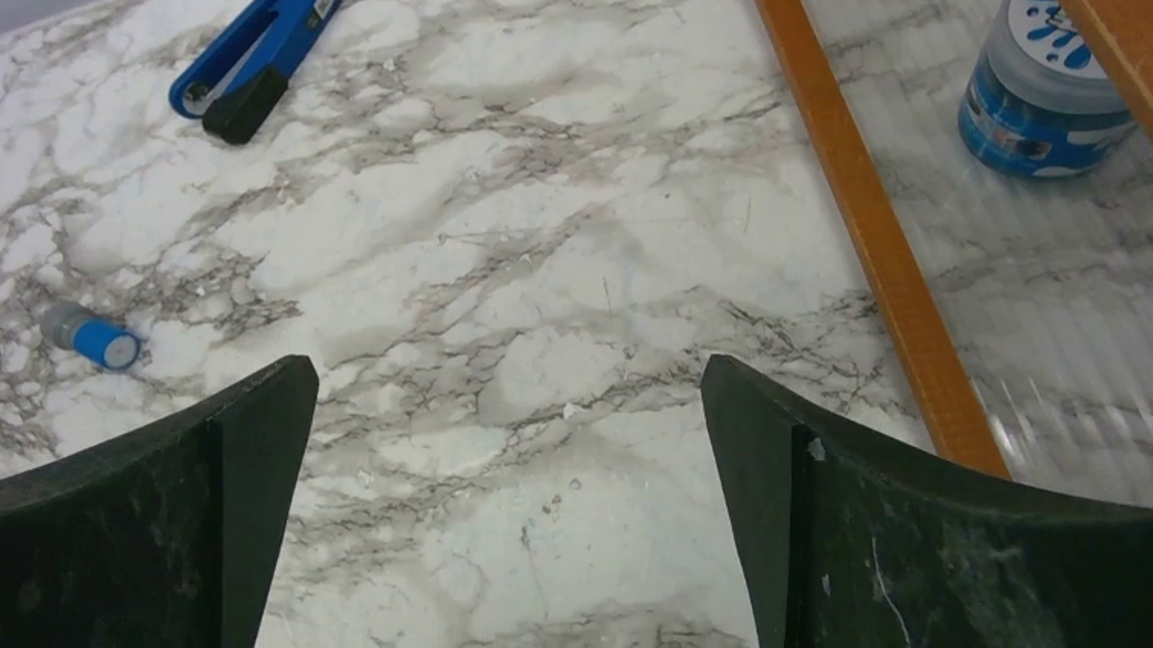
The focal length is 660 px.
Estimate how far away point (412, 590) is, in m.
0.336
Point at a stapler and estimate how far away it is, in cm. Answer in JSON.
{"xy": [232, 84], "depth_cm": 47.7}
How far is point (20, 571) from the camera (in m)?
0.063
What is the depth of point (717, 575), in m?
0.293
